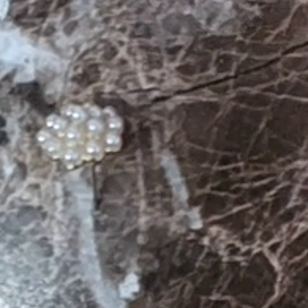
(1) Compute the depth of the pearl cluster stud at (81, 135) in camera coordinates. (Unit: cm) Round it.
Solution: 8 cm
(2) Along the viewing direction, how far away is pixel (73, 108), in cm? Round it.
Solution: 8 cm
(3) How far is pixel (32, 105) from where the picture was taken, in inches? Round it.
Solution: 4 in
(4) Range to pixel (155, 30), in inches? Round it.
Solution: 4 in
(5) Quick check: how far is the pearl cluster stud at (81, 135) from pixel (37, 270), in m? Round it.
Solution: 0.03 m
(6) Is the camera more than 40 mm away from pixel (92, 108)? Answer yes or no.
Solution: yes
